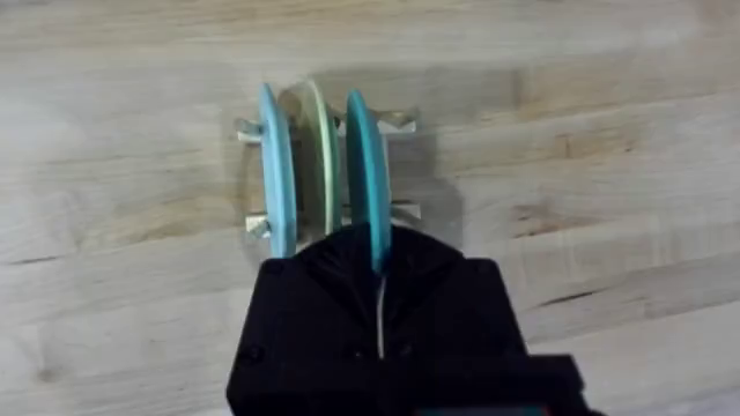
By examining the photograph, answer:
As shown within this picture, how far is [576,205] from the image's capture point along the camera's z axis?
0.345 m

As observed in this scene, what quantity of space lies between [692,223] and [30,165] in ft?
1.688

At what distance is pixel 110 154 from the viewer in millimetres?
297

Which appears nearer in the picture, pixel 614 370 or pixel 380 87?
pixel 380 87

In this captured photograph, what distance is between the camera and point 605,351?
361 mm

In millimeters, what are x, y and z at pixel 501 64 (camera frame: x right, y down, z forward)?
(97, -106, 326)

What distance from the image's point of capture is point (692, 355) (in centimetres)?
37.2

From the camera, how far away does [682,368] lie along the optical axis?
1.220ft

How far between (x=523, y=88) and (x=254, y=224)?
22.9cm

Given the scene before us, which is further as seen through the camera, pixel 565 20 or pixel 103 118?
pixel 565 20

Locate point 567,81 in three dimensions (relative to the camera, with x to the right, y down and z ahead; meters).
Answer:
(0.152, -0.095, 0.334)

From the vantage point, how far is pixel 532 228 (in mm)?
342

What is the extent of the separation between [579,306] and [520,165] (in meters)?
0.131

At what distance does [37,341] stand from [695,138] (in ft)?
1.755

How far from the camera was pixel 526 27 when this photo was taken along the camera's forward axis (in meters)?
0.325

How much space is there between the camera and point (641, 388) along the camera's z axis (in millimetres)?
369

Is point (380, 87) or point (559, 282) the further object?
point (559, 282)
